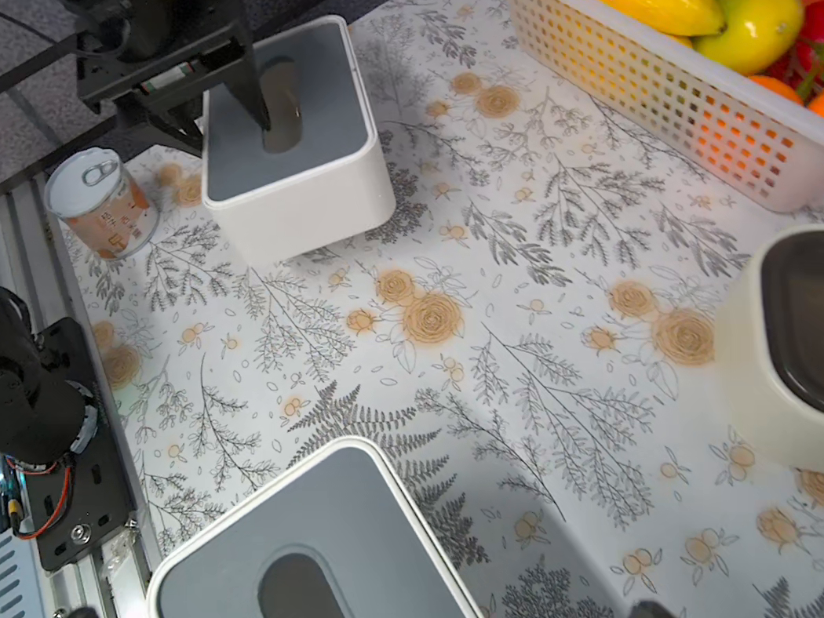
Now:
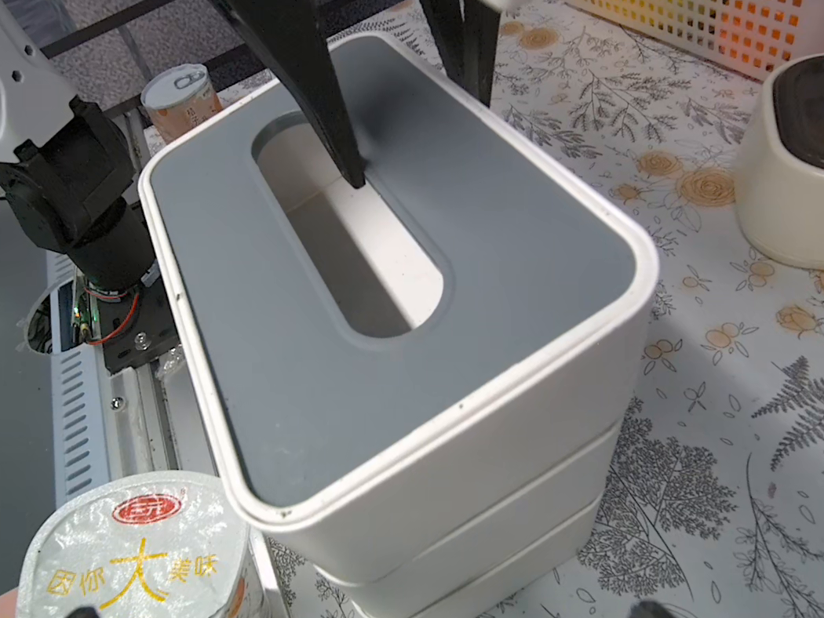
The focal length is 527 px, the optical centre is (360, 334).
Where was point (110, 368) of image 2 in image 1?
[47, 567]
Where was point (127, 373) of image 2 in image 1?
[67, 572]
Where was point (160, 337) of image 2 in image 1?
[101, 525]
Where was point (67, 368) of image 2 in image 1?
[0, 560]
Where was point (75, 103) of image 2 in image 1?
out of view
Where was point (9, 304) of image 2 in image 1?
out of view
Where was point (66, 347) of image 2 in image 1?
out of view
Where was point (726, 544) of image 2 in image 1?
out of view
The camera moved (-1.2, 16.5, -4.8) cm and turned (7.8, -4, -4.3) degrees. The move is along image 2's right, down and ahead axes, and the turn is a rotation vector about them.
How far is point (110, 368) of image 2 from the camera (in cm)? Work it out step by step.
Same point in image 1: (47, 567)
Lens distortion: small, but non-square pixels can throw off triangulation
Depth by eye ≈ 41.4 cm
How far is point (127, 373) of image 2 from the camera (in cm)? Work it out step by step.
Same point in image 1: (67, 572)
Lens distortion: small, but non-square pixels can throw off triangulation
Depth by eye ≈ 41.2 cm
